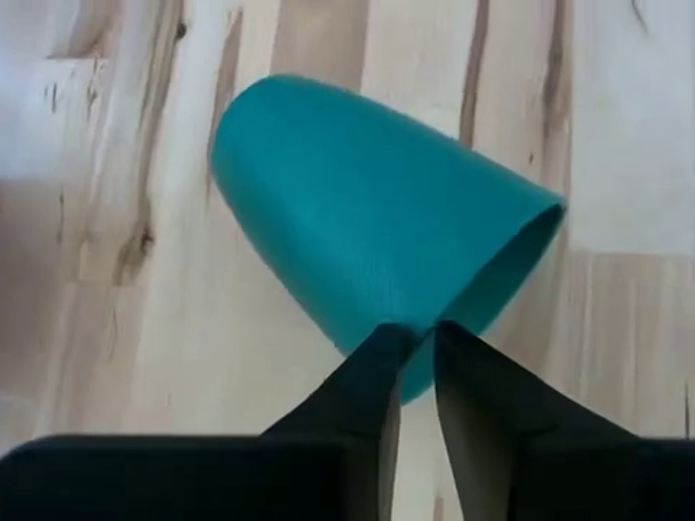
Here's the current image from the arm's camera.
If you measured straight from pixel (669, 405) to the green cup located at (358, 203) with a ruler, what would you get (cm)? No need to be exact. 13
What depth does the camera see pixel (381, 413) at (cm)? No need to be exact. 6
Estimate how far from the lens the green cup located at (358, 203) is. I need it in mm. 123
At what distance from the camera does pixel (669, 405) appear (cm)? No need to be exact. 16
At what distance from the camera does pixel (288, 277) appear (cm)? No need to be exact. 14
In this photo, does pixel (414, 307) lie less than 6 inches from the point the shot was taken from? yes
